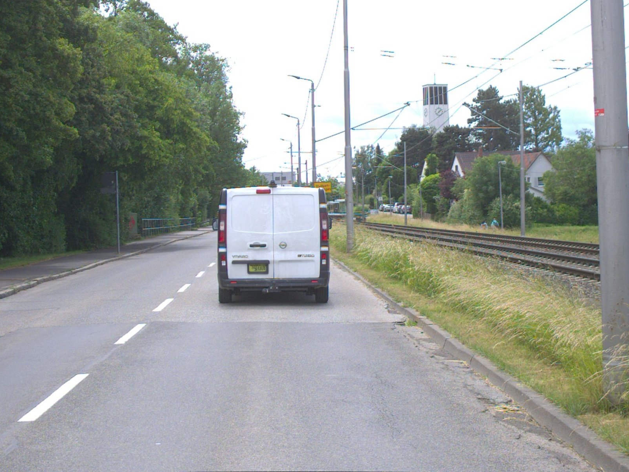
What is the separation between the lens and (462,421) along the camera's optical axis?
1007 cm

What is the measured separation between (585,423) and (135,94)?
42513 mm

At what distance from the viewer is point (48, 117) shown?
133 feet

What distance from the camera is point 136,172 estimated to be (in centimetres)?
5901

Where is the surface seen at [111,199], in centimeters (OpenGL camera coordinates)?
(-970, 172, -6409)

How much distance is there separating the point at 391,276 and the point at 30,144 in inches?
684

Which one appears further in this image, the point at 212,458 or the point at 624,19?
the point at 624,19

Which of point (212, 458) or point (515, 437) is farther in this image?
point (515, 437)

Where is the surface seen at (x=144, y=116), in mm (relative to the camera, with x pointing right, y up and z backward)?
(-6444, 4523, -51044)

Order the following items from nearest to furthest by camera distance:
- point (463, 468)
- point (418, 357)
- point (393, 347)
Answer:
point (463, 468), point (418, 357), point (393, 347)

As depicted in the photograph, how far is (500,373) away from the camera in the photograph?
40.7 feet

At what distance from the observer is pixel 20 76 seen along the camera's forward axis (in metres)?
35.5

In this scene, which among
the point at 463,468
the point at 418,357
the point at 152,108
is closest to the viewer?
the point at 463,468

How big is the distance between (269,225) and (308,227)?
0.63 meters

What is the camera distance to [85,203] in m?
61.2

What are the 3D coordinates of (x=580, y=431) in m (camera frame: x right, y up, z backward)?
(1.79, -1.30, -9.07)

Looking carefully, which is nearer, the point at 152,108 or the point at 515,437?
the point at 515,437

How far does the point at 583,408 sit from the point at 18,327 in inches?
456

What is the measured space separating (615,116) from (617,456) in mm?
2473

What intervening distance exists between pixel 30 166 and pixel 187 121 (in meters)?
17.7

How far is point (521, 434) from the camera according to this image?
9471mm

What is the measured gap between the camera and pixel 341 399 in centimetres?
1125

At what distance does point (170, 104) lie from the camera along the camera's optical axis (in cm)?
5980
